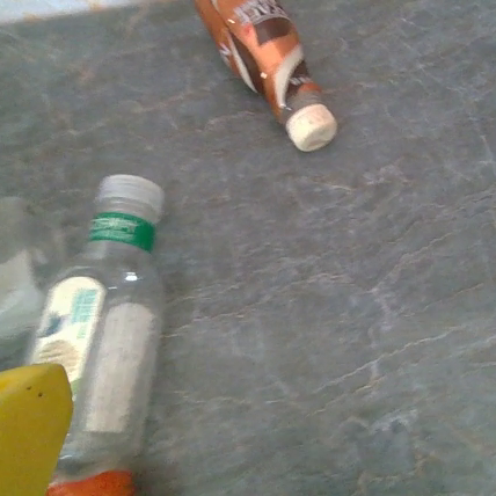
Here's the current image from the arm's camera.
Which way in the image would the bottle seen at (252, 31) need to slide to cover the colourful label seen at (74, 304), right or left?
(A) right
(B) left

(B) left

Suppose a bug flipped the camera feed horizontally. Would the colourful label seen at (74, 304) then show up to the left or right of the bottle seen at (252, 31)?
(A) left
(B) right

(B) right

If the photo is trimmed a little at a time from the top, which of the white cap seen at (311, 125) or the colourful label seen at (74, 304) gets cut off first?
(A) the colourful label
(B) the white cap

(B) the white cap

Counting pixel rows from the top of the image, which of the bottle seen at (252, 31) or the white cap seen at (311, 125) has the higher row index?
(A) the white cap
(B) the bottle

(A) the white cap

